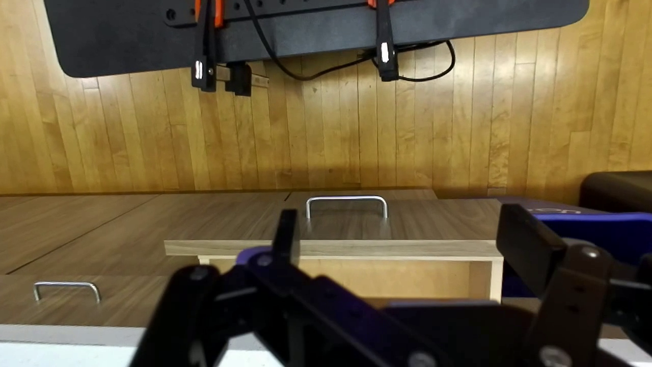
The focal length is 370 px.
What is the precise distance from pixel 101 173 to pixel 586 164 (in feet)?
5.314

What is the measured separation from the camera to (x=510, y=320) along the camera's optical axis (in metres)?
0.089

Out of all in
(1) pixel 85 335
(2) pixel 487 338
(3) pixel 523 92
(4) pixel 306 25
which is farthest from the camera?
(3) pixel 523 92

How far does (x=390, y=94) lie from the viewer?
1.163 metres

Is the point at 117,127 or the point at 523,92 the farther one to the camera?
the point at 117,127

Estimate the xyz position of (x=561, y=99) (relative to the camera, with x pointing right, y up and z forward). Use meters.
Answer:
(0.693, 0.239, 1.111)

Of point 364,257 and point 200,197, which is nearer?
point 364,257

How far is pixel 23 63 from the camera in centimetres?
126.4

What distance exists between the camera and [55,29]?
0.443m

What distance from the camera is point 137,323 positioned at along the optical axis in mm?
500

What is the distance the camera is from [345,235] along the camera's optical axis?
0.434 m

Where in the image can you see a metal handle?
(346, 198)

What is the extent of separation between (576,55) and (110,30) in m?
1.184

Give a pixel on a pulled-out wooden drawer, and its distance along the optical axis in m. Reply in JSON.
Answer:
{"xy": [397, 248], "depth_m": 0.418}

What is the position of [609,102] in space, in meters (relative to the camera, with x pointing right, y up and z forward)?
(0.829, 0.228, 1.099)

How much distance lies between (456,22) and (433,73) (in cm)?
77.7

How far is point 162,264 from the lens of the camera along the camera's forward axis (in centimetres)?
70.4

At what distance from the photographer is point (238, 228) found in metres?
0.472

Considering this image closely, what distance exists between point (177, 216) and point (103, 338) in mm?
553
